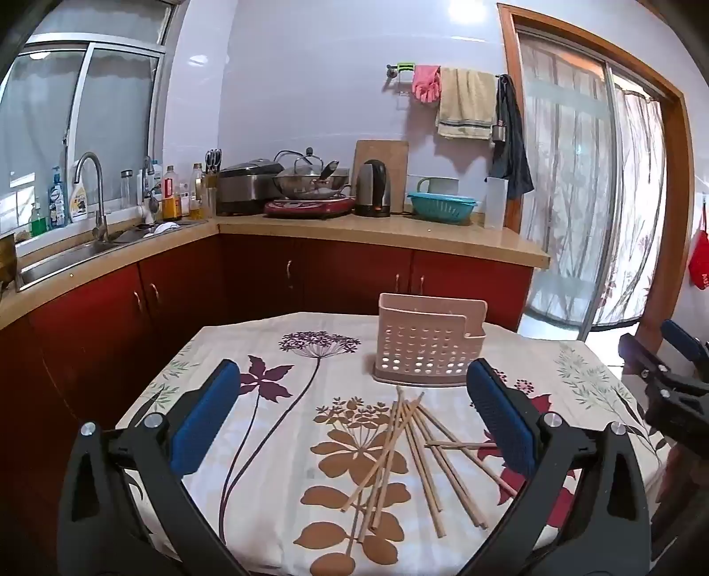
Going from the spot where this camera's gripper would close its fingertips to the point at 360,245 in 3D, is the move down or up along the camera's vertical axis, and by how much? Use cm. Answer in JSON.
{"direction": "up", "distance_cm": 15.4}

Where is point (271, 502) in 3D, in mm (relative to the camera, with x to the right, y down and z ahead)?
(-95, 252, 233)

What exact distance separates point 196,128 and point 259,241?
1.038 meters

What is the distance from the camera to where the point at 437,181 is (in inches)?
39.87

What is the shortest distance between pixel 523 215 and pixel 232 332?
4.805 ft

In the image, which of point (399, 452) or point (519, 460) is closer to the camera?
point (519, 460)

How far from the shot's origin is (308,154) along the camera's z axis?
941mm

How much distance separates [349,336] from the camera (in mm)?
599

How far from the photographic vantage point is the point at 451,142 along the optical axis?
3.545 ft

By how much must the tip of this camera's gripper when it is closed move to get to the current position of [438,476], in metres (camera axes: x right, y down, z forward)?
(0.108, 0.206, 0.143)

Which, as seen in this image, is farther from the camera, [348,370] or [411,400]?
[348,370]

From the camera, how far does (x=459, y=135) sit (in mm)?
991

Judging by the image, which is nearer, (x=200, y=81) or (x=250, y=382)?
(x=250, y=382)

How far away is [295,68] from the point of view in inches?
44.61

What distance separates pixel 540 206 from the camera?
119.7cm

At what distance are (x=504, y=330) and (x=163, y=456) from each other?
733 millimetres

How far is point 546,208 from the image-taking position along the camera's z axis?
1189mm

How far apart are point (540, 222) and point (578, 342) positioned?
37.34 inches

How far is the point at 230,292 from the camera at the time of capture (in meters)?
1.027

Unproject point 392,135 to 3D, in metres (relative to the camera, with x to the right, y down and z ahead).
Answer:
(0.185, -0.717, 1.149)

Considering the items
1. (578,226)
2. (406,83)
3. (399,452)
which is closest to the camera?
(399,452)

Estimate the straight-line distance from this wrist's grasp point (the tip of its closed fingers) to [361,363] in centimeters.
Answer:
39.3

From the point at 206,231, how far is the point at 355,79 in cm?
102.0

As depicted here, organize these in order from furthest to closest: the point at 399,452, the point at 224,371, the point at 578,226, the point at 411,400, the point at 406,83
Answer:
the point at 578,226
the point at 406,83
the point at 411,400
the point at 399,452
the point at 224,371

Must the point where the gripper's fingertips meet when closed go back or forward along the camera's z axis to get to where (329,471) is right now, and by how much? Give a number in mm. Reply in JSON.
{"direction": "forward", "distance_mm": 154}

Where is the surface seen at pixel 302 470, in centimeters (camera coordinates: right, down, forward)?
(-6.5, 23.1, 28.3)

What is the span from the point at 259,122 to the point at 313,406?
1526 mm
